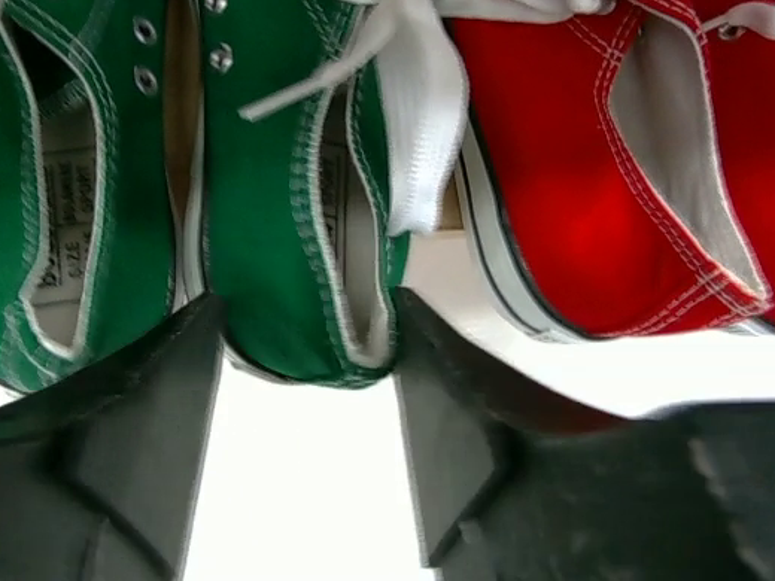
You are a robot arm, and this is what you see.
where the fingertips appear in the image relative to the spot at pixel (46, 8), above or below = Below.
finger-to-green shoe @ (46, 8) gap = 92 millimetres.
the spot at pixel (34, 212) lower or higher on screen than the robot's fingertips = Higher.
